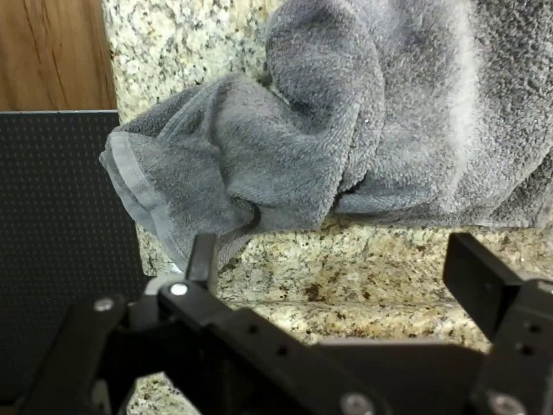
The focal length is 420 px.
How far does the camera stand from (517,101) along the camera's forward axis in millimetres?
351

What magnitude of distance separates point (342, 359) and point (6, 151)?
4.962ft

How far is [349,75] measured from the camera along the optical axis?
0.28 metres

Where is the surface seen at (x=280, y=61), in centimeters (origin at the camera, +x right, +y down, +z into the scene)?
(0.3, -11.7, 33.8)

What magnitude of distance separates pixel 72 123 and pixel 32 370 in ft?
3.59

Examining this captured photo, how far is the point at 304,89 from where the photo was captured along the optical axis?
0.30 meters

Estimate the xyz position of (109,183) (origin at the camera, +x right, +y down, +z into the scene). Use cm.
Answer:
(-55.0, -7.9, 136.0)

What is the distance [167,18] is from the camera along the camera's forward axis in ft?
1.25

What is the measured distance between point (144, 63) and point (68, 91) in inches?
39.76

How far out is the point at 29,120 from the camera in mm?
1268

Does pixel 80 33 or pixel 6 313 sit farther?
pixel 6 313

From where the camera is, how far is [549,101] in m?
0.35

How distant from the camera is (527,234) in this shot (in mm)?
489

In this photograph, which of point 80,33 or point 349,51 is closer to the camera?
point 349,51

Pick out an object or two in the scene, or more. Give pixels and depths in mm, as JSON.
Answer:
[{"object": "cloth", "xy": [281, 156], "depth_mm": 290}, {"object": "dark dotted panel", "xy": [38, 172], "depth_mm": 1337}]

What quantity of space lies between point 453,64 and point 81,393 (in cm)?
32.5

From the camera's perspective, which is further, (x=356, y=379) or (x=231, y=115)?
(x=231, y=115)

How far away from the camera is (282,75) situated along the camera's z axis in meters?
0.33
